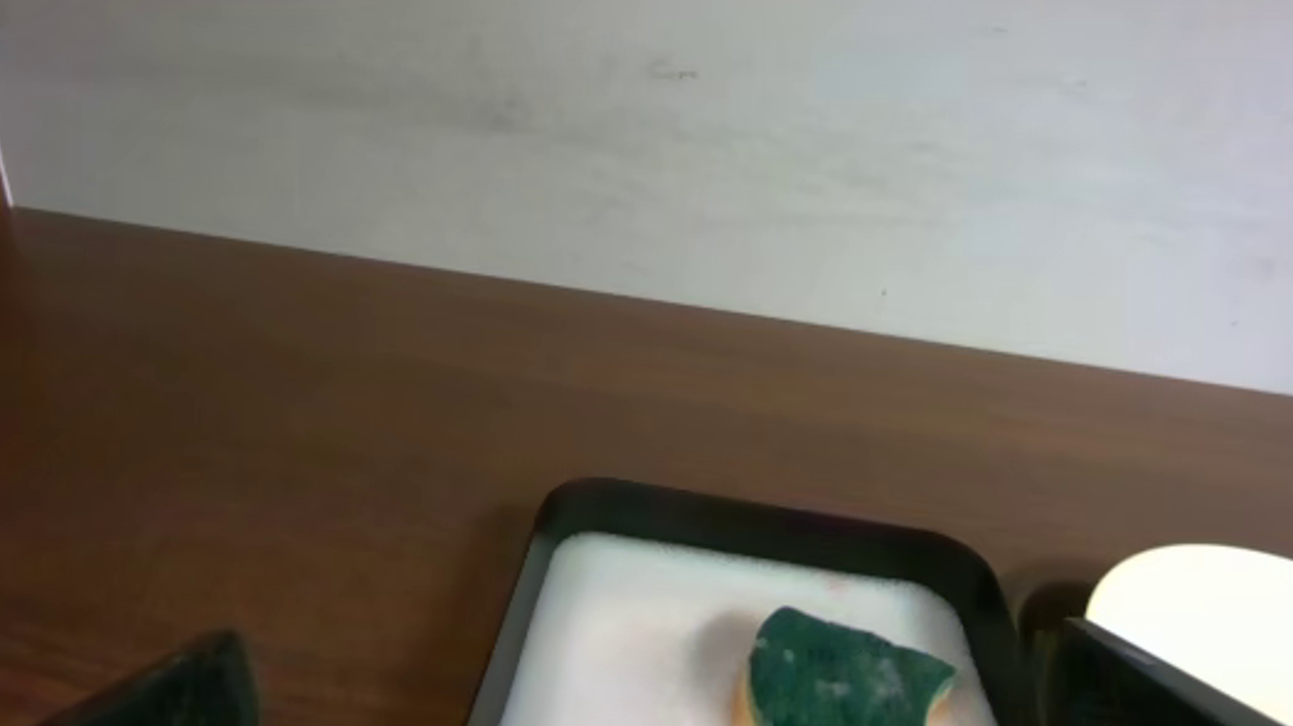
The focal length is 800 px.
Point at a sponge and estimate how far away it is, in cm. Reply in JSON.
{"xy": [853, 717], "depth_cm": 26.3}
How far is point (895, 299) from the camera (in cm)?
62.0
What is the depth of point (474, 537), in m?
0.36
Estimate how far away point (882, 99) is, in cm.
55.4
